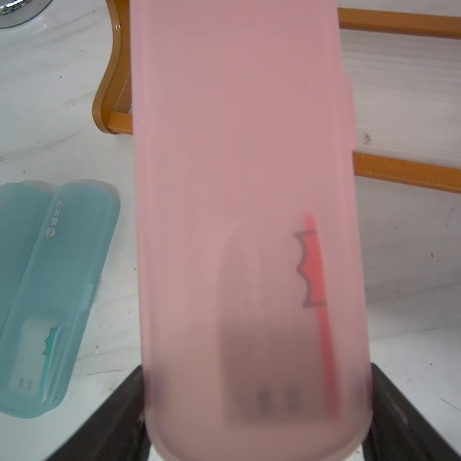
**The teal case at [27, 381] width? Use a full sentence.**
The physical width of the teal case at [27, 381] comes out to 80 mm.

